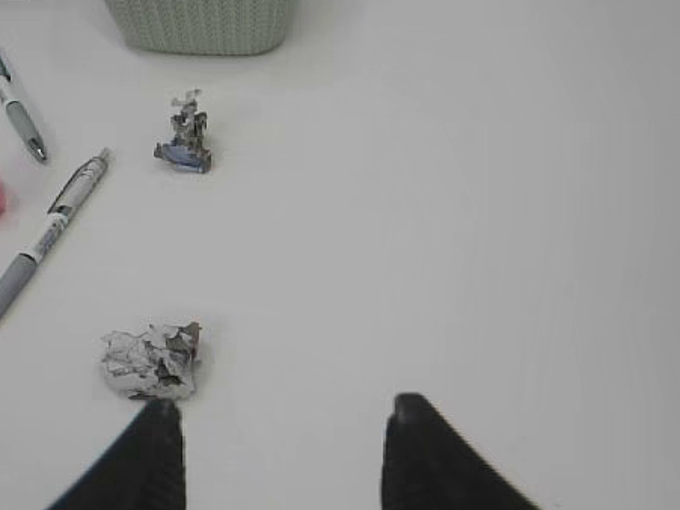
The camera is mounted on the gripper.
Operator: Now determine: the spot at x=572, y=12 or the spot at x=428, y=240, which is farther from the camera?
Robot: the spot at x=572, y=12
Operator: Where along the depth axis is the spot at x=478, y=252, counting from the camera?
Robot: around 437 mm
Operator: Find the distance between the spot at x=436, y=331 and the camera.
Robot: around 402 mm
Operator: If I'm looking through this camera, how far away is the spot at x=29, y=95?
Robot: around 498 mm
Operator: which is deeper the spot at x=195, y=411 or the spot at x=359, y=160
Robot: the spot at x=359, y=160
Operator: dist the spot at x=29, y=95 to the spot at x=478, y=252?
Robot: around 319 mm
